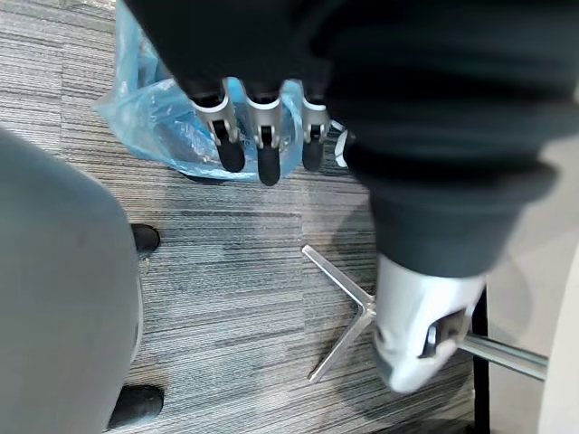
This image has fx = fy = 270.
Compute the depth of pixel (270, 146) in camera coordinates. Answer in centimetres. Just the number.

15.7

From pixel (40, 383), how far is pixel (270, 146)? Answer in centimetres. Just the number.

15.1

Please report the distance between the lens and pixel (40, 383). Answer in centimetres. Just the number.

11.1

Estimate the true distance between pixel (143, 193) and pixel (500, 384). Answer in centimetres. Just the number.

106.5

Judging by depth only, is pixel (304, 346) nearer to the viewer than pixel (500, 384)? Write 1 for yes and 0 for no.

1

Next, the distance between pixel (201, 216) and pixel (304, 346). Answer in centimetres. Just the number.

38.9

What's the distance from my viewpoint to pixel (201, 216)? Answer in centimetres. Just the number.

56.6

